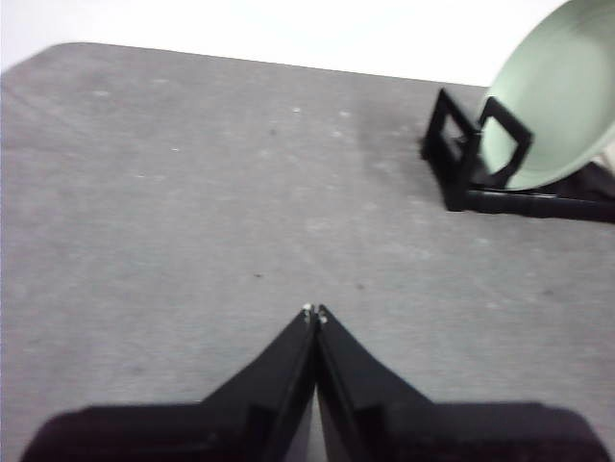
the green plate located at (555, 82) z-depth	44 cm
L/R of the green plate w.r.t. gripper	right
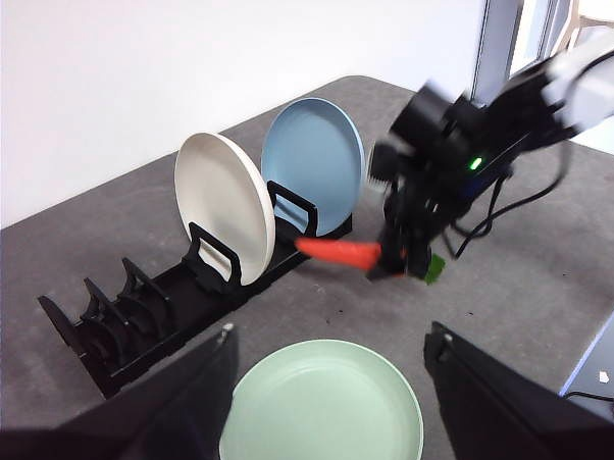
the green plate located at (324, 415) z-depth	49 cm
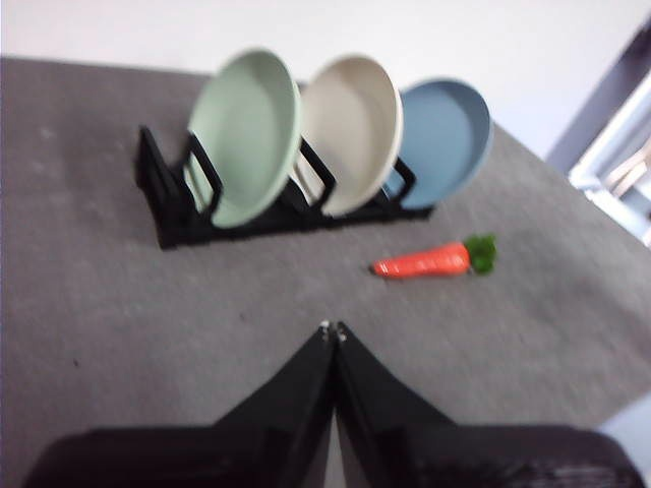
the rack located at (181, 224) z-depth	50 cm
